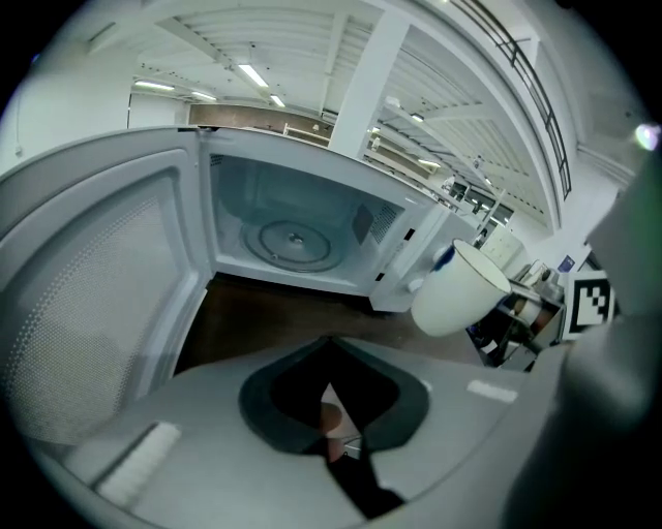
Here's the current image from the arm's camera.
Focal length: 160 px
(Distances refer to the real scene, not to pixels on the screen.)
the point at [450, 262] ↔ the point at [188, 258] distance ... 11.8 in
the point at [348, 287] camera distance ... 11.6 in
depth to the point at [374, 238] ... 10.9 in
depth reading for the point at [246, 231] ... 12.2 in
the point at [450, 262] camera distance ... 4.7 in
deeper object, the point at [323, 209] vs the point at [182, 258] ... the point at [323, 209]
distance from camera to the point at [188, 258] ... 6.6 in
